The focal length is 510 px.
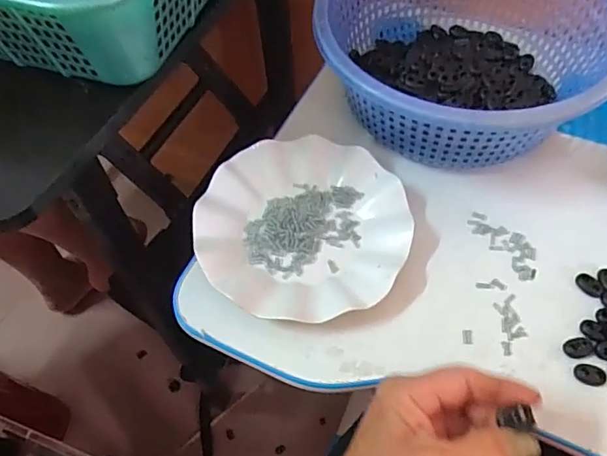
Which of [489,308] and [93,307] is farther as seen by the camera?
[93,307]

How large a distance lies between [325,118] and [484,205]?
0.19 metres

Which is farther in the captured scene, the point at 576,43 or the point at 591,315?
the point at 576,43

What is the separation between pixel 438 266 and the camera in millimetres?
436

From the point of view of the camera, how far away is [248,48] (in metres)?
0.68

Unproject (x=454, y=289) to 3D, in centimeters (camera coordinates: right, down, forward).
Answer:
(12.5, 5.1, 42.3)

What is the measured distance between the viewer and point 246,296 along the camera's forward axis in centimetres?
40.6

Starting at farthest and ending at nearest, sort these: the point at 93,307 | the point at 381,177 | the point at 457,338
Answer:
the point at 93,307 → the point at 381,177 → the point at 457,338

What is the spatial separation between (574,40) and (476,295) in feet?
0.95

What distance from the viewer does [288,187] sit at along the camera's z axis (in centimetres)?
48.2

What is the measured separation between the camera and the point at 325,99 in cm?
55.0

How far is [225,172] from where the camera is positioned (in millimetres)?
475

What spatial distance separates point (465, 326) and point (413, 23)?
370 millimetres

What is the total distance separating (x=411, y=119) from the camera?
0.43 metres

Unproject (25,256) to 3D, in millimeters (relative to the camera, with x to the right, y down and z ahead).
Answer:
(-550, 56, 1013)

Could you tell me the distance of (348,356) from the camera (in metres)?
0.40

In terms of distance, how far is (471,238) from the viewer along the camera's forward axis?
0.45 metres

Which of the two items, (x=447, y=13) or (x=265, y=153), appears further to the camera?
(x=447, y=13)

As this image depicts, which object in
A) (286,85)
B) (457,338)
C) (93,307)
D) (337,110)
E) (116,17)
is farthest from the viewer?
(93,307)

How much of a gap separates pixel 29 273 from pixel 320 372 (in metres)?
0.88

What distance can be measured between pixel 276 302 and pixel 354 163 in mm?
157

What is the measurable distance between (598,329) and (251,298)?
26.9cm

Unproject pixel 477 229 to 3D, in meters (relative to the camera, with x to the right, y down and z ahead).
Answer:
(0.154, 0.001, 0.452)
